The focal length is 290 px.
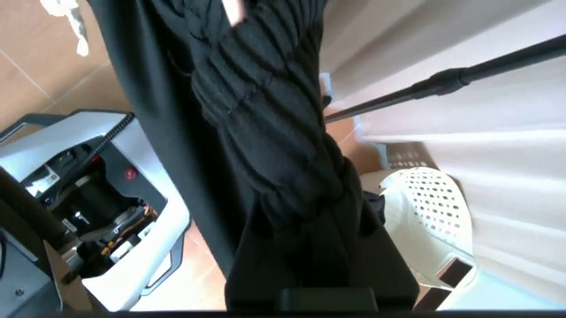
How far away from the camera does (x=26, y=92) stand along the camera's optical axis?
0.985m

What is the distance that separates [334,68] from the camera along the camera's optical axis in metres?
1.139

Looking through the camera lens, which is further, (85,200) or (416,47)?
(85,200)

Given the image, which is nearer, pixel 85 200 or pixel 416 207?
pixel 85 200

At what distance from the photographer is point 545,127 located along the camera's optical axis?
54.4 cm

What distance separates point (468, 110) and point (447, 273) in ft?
2.357

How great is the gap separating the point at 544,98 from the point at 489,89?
115mm

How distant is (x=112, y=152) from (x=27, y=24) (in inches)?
24.02

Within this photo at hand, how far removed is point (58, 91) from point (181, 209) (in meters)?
0.640

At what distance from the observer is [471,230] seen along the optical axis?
110.9 cm

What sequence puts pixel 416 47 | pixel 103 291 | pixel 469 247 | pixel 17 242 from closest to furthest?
pixel 17 242
pixel 416 47
pixel 103 291
pixel 469 247

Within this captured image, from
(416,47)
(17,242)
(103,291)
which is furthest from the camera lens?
(103,291)

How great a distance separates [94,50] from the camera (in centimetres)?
103.1

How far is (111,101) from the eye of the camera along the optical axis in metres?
1.053

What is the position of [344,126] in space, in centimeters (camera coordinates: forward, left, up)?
(129.1, -29.5, 15.2)

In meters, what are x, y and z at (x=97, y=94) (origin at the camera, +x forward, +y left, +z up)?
(1.041, 0.667, 0.241)

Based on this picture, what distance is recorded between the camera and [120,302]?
0.845 m

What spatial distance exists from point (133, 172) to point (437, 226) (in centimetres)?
116.5

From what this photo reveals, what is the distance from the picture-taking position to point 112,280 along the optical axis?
2.747 feet

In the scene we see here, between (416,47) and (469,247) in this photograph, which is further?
(469,247)

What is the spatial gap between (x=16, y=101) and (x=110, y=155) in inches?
18.86

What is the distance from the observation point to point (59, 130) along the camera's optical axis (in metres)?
0.796

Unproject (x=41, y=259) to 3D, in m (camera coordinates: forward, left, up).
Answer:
(0.283, 0.238, -0.099)
